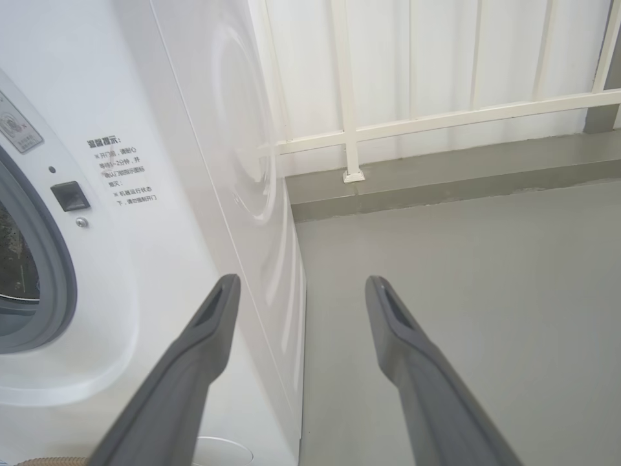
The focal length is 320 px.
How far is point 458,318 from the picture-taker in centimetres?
65.4

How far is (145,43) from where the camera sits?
0.190 meters

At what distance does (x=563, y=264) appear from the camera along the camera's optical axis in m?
0.740

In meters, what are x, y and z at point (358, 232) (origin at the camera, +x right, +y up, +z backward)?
(0.150, -0.001, -1.025)

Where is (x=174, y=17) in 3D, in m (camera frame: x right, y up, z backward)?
(-0.098, 0.154, -0.231)

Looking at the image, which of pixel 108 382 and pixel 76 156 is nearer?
pixel 76 156

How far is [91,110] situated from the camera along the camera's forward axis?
18.7cm

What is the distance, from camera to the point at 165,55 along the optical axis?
21.2 centimetres

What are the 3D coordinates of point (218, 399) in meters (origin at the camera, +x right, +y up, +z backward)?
(-0.105, -0.189, -0.338)

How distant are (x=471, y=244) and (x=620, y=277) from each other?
1.004 ft

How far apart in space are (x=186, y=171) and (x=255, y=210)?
0.175 meters

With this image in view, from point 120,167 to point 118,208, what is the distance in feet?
0.101

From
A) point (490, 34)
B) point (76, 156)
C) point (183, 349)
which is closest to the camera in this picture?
point (183, 349)

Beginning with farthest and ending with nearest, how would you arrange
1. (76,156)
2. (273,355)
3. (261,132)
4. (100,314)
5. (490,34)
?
(490,34)
(261,132)
(273,355)
(100,314)
(76,156)

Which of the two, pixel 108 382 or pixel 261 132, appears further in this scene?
pixel 261 132

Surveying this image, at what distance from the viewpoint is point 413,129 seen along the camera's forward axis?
1104mm

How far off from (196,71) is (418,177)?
972 mm

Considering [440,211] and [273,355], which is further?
[440,211]

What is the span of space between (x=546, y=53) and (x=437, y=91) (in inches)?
12.25

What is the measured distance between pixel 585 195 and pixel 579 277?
436mm

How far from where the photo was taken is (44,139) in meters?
0.213

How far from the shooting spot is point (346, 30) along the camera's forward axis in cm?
96.2

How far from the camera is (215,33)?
1.060ft
